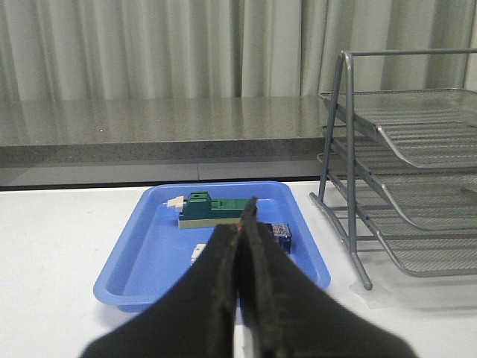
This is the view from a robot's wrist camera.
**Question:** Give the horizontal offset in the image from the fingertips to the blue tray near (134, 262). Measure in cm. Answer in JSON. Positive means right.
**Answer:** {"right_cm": -12.8}

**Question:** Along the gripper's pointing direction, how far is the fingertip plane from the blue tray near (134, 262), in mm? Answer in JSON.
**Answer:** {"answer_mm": 301}

